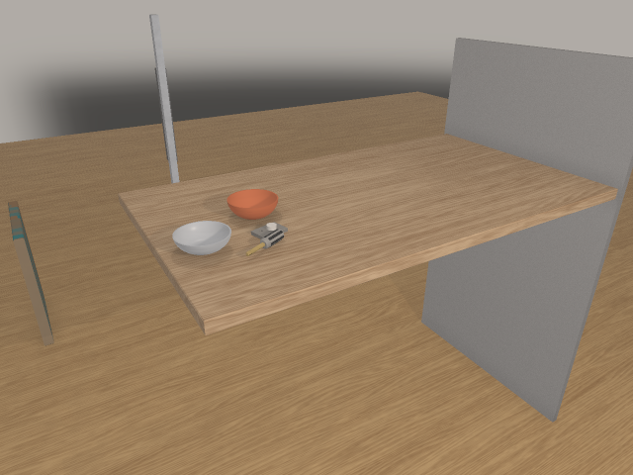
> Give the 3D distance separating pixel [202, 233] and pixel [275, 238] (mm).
159
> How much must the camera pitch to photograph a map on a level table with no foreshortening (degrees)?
63
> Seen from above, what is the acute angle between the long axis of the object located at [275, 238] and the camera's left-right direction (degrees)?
57
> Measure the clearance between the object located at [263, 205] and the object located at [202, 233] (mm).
71
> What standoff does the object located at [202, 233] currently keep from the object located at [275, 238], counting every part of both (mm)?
47
